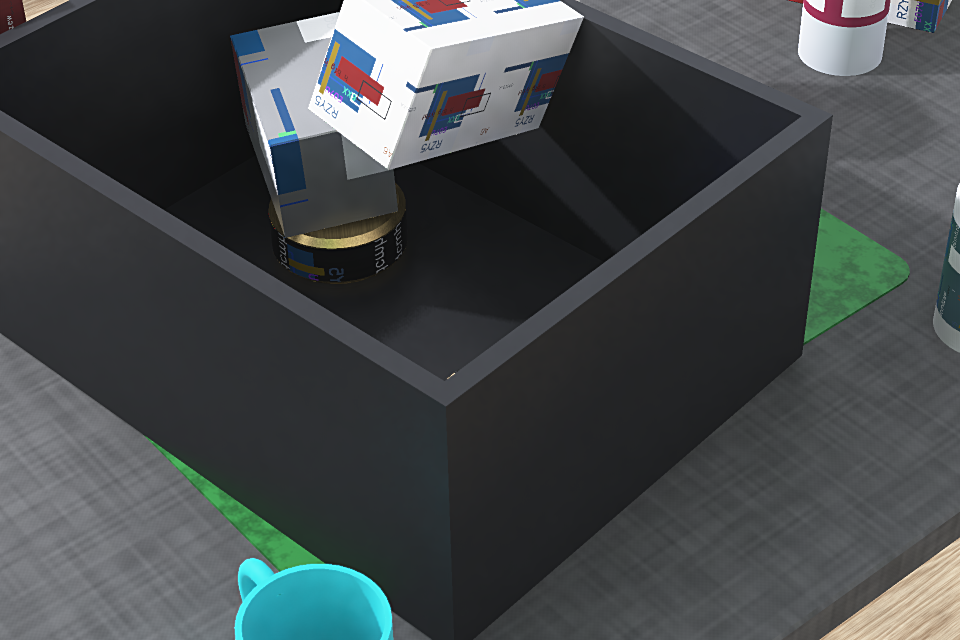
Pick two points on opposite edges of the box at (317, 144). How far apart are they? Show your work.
Physical size ≈ 13.6 cm
Edge pixels: (277, 25), (345, 223)
Size in pixels = sqrt((345 - 277)^2 + (223 - 25)^2) = 209 px
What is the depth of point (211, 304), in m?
0.935
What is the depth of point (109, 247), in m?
0.980
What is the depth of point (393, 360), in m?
0.856
